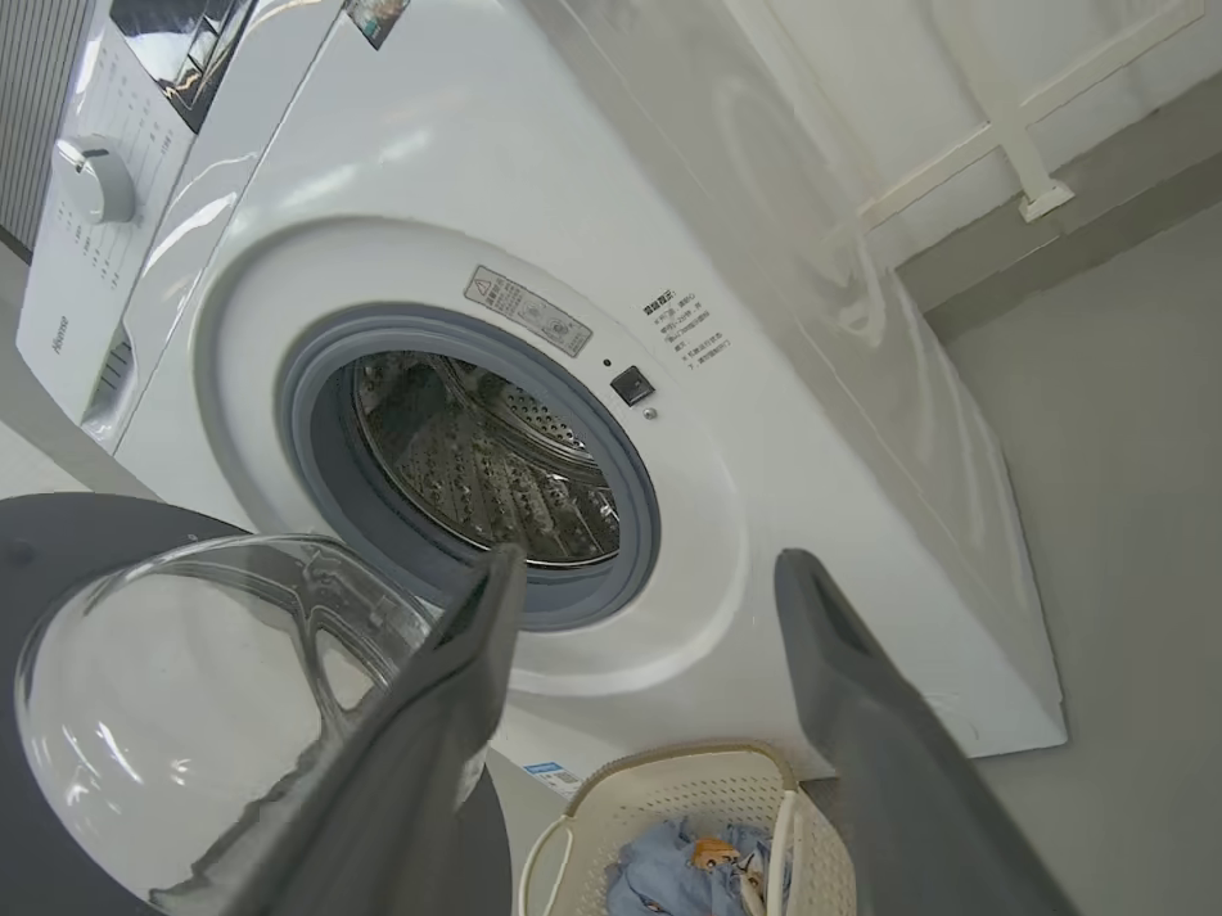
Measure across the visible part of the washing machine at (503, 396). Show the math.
Real span ≈ 87.4 cm
Opposite edges: (53, 396), (969, 396)
Span in the image = 969 - 53 = 916 px
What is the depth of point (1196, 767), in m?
0.429
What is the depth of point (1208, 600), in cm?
50.3
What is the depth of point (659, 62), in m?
0.361
